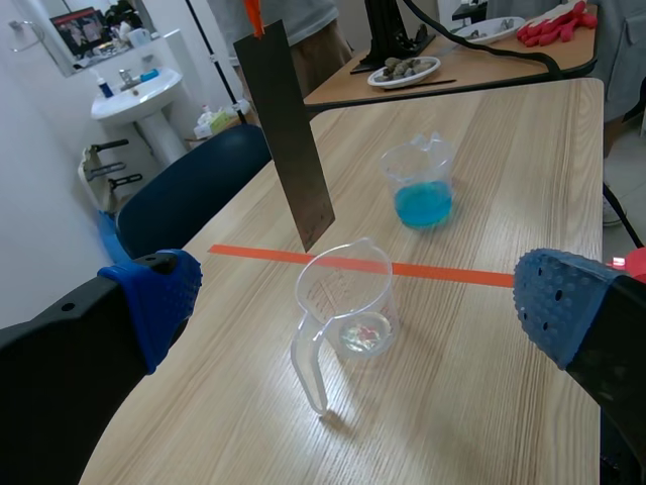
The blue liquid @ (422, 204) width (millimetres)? 71 millimetres
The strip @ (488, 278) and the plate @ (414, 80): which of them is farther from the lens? the plate
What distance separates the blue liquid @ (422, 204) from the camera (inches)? 19.9 inches
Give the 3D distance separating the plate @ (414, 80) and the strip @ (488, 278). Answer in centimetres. 65.7 centimetres
